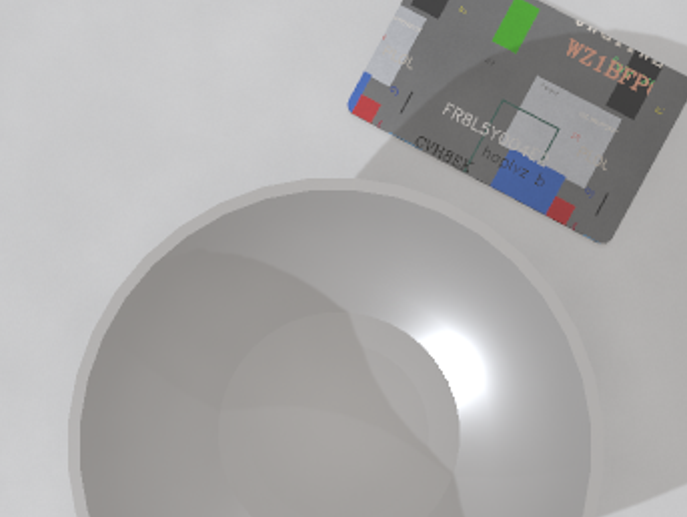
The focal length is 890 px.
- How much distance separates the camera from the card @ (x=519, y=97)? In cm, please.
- approximately 26.4 cm
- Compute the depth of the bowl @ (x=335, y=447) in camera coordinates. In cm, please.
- approximately 25.0 cm
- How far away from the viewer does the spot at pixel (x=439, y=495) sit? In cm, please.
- approximately 24.7 cm
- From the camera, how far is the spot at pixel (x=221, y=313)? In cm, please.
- approximately 24.5 cm
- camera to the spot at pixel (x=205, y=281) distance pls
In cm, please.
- approximately 23.6 cm
